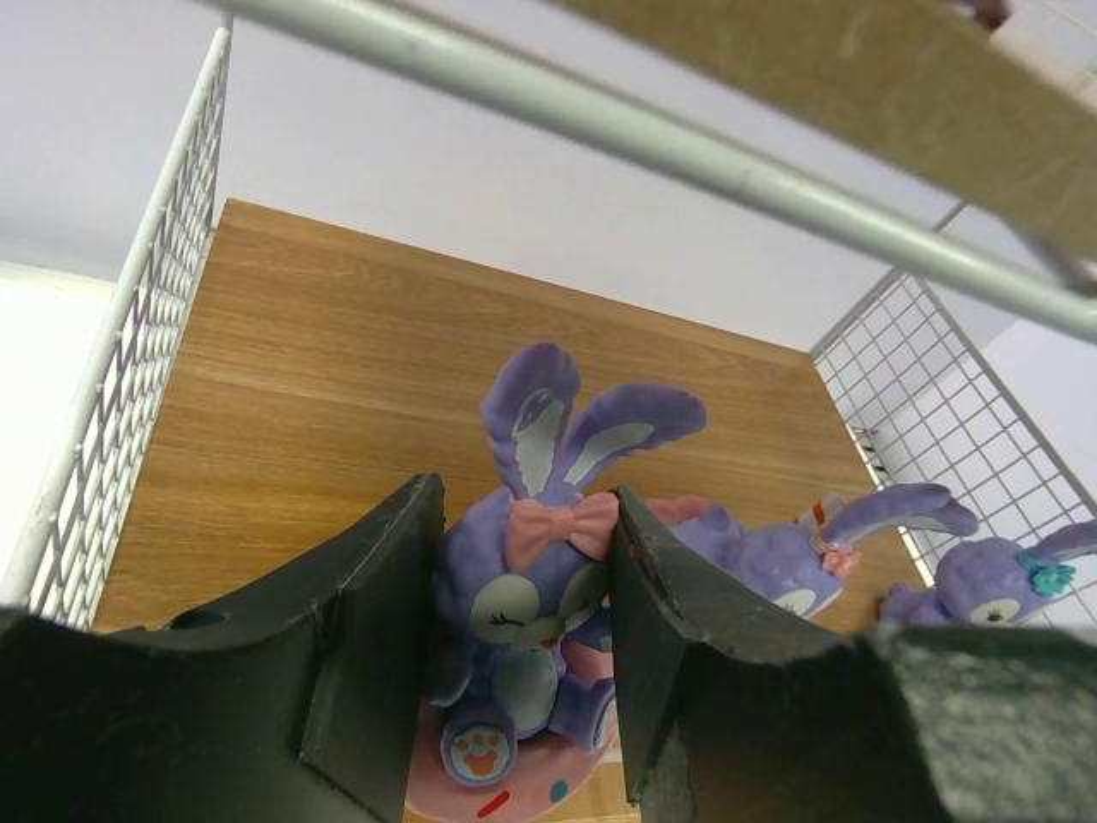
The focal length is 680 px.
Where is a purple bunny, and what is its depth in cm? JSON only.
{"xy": [520, 583], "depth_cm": 11.8}
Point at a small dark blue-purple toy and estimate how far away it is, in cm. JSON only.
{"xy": [797, 564], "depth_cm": 17.1}
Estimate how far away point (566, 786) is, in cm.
12.5
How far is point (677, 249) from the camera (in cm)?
59.1
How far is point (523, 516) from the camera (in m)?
0.119
